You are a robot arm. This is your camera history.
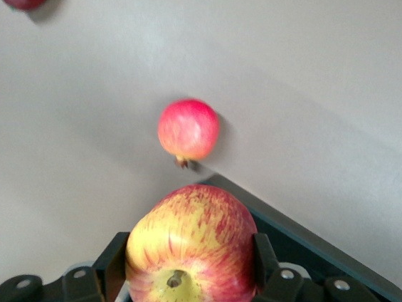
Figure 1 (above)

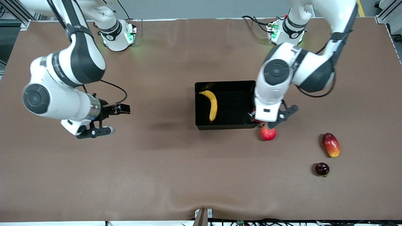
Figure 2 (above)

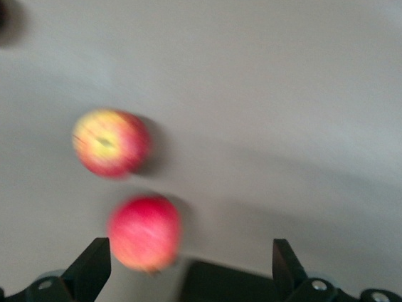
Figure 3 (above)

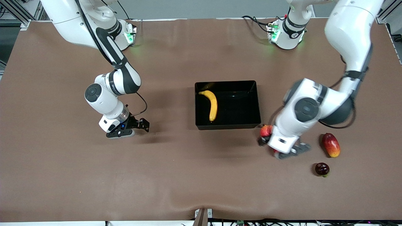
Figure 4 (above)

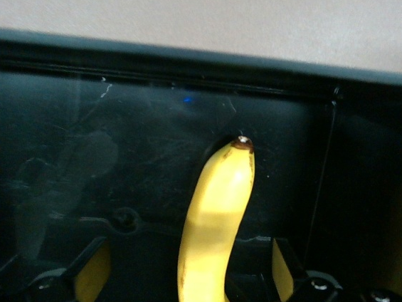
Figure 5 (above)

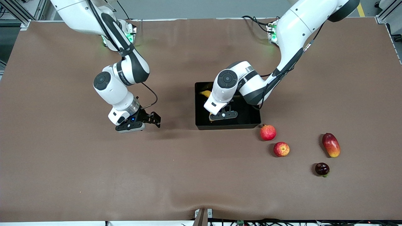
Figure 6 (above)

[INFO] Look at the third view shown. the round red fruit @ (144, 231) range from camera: 11 in
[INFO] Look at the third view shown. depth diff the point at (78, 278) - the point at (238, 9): -7 in
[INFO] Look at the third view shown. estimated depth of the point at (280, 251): 5 in
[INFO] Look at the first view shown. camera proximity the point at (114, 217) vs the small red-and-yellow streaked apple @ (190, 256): the small red-and-yellow streaked apple @ (190, 256)
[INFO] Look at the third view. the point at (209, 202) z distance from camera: 13 in
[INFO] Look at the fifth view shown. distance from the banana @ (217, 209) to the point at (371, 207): 4 in
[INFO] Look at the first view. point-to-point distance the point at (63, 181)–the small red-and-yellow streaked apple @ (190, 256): 15 in
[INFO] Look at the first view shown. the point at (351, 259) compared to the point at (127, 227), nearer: the point at (351, 259)
